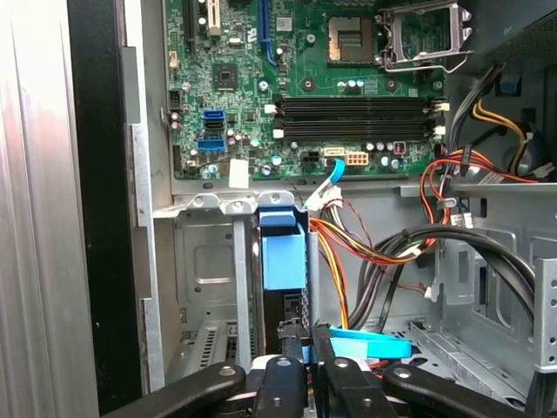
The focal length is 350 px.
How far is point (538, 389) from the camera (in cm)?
20.0
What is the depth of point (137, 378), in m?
0.148
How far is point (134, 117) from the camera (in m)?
0.146
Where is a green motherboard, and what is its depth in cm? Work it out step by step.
Pixel: (279, 86)
Edge pixels: (169, 89), (442, 89)
Size in the image = 442 - 169 = 273 px
Real size ≈ 24.2 cm
Distance = focal length · real size / size in the image = 350 · 24.2 / 273 = 31.0 cm
